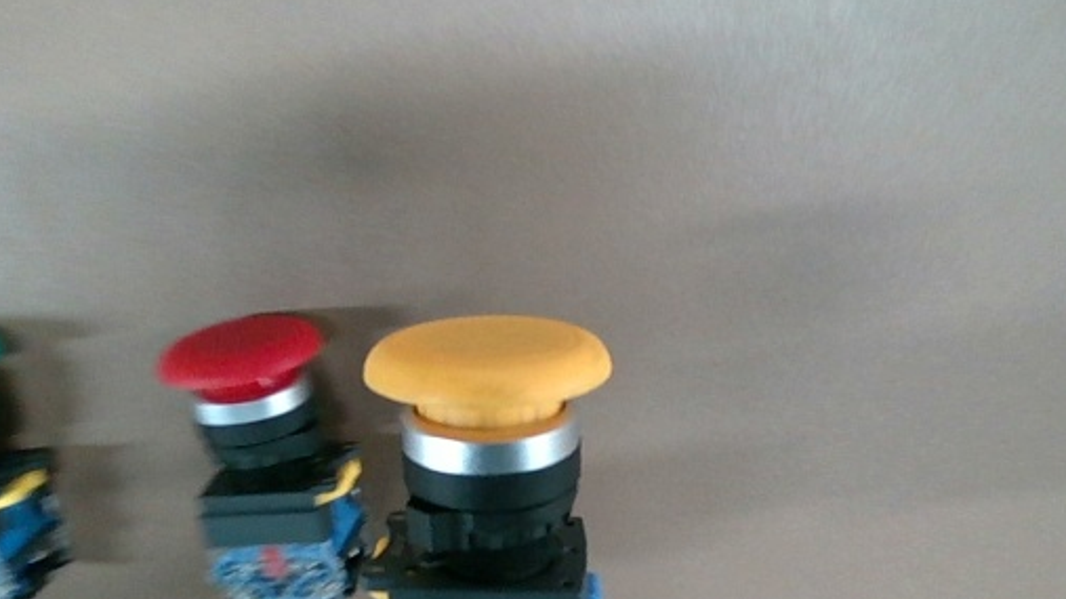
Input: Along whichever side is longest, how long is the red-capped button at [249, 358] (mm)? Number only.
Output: 39
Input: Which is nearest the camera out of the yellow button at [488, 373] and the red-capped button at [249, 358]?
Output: yellow button
